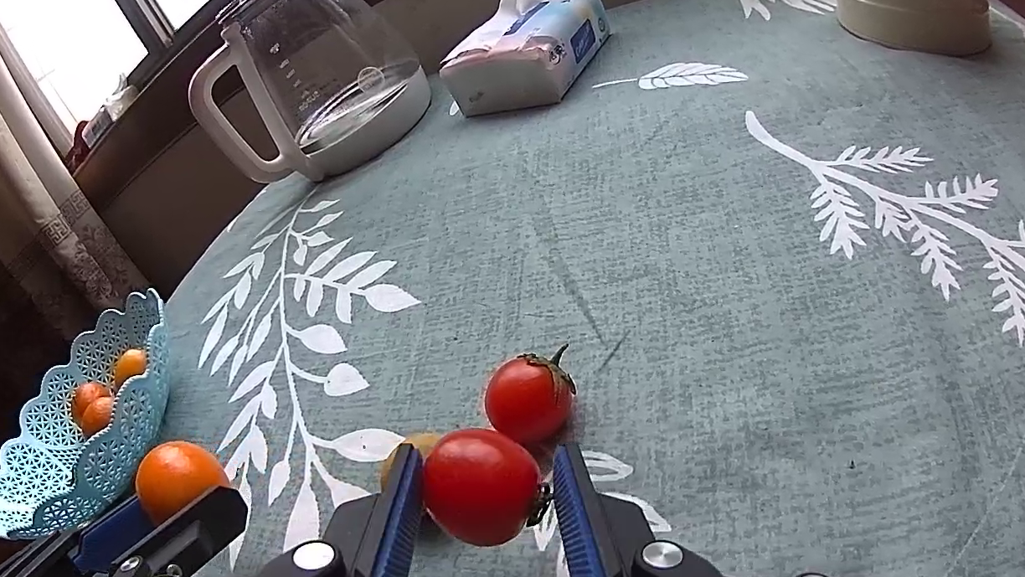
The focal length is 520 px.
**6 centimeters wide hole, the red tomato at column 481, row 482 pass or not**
Yes.

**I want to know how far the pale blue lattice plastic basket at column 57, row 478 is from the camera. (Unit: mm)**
286 millimeters.

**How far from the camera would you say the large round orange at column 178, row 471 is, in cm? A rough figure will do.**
About 15 centimeters.

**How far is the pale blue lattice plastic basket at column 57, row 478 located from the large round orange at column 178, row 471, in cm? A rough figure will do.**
I get 28 centimeters.

